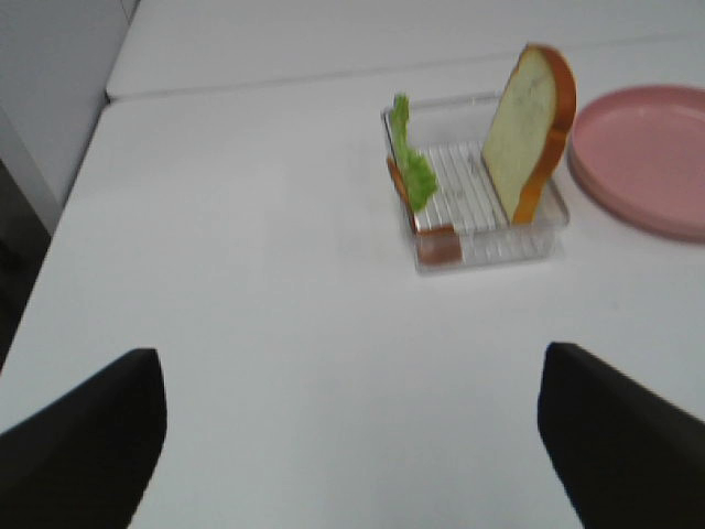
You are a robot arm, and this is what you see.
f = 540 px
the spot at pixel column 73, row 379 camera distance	43.3 centimetres
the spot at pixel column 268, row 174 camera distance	59.0 centimetres
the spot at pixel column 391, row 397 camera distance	40.4 centimetres
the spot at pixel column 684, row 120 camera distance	58.8 centimetres
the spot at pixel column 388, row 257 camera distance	49.9 centimetres
